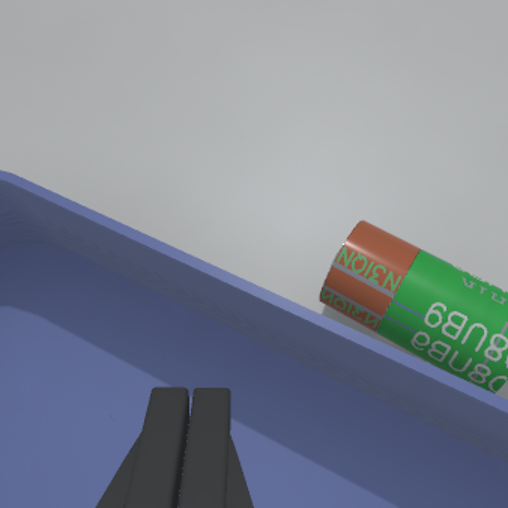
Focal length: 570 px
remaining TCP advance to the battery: 1.3 inches
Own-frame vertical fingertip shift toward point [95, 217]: Up
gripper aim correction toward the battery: Right: 2.2 inches, then up: 0.0 inches
